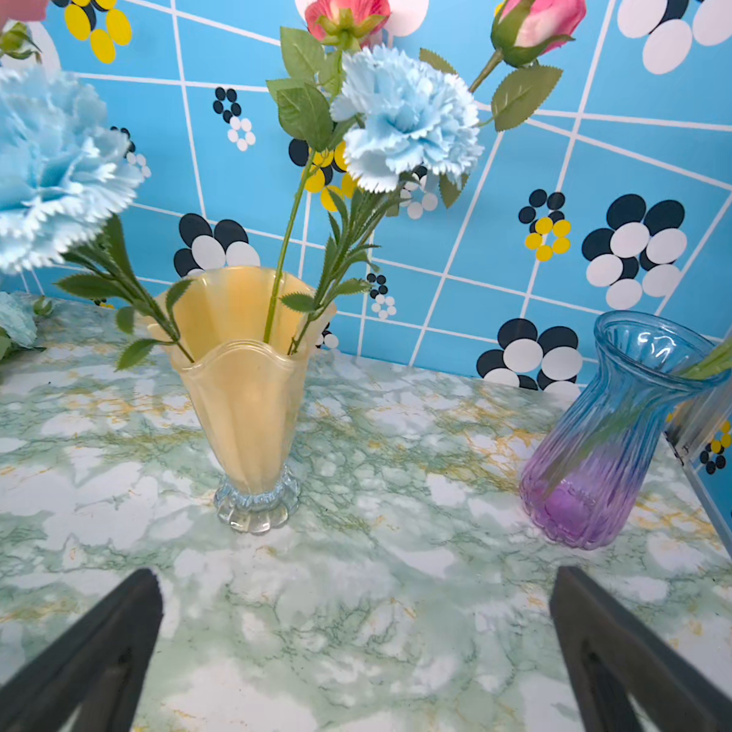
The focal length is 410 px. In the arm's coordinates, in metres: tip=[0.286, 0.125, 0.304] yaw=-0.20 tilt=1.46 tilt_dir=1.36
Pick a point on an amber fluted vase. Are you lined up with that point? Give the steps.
Amber fluted vase: at (244, 405)
Spot straight below the gripper: below the image
Offset right in the image ~ -0.070 m
Offset up in the image ~ 0.193 m
Image right, in the arm's axes = (cos(yaw), sin(yaw)) = (cos(-0.20), sin(-0.20)) = (0.980, -0.199)
Image up, in the arm's axes = (-sin(yaw), cos(yaw)) = (0.199, 0.980)
Move = offset right * image right + offset up * image up = -0.070 * (0.980, -0.199) + 0.193 * (0.199, 0.980) = (-0.030, 0.203) m
New position = tip + move = (0.286, 0.125) + (-0.030, 0.203) = (0.256, 0.328) m
Length of the move = sqrt((-0.030)**2 + 0.203**2) = 0.205 m
Lined up (within 0.02 m)? 0.205 >= 0.02, so no
